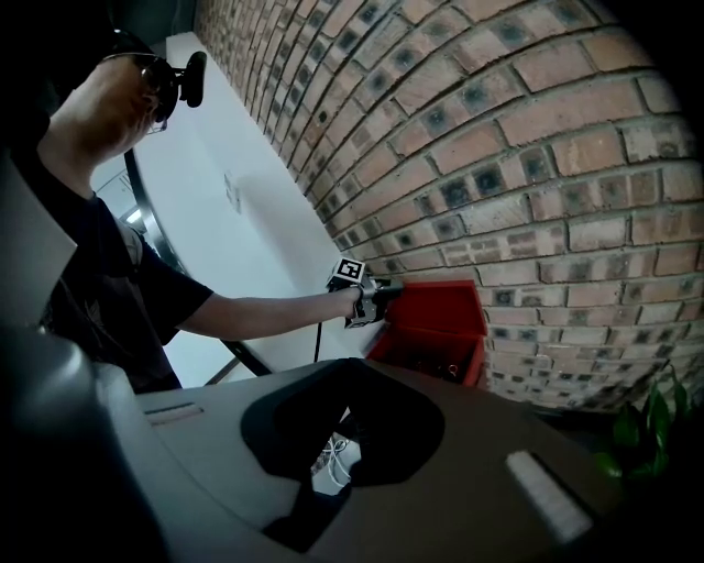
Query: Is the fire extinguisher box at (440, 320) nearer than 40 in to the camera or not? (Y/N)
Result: Y
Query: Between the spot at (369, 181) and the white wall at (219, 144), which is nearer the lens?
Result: The spot at (369, 181) is nearer.
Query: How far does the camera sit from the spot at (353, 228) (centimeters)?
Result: I'd estimate 48.9 cm.
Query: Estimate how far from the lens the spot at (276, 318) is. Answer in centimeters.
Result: Its depth is about 29.4 cm.
